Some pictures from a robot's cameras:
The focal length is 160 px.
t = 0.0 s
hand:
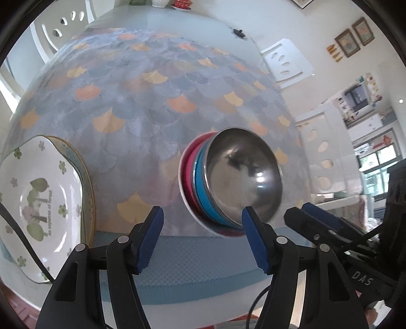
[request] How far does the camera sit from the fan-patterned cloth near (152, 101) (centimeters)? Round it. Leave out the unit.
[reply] 26
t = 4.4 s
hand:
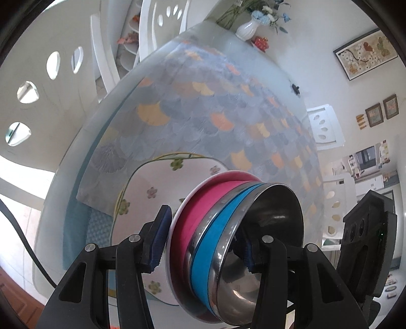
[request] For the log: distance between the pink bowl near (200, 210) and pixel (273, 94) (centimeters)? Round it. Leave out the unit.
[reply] 60
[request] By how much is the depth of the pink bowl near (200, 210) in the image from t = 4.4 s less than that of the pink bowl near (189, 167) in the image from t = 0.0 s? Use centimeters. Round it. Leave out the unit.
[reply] 8
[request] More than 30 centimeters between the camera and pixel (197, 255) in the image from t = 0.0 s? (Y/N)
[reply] N.
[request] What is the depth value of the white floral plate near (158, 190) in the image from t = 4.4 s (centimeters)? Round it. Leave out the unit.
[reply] 18
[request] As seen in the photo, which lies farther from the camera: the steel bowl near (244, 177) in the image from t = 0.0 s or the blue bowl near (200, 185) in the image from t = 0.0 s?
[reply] steel bowl
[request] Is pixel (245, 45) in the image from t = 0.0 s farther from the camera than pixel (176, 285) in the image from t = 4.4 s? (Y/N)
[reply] Y.
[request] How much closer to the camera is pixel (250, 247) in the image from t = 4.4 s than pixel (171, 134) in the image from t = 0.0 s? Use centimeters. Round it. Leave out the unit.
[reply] 18
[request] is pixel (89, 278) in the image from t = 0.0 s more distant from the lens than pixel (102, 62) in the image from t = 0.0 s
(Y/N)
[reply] N.
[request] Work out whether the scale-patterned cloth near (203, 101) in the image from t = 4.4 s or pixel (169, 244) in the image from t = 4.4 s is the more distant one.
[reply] scale-patterned cloth near (203, 101) in the image from t = 4.4 s
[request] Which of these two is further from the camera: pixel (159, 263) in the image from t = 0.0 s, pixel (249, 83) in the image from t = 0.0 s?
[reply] pixel (249, 83) in the image from t = 0.0 s
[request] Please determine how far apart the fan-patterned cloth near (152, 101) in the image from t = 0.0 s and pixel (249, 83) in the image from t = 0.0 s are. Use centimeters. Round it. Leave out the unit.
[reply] 31
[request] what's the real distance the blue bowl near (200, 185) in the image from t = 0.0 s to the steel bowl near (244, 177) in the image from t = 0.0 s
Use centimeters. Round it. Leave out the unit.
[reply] 7
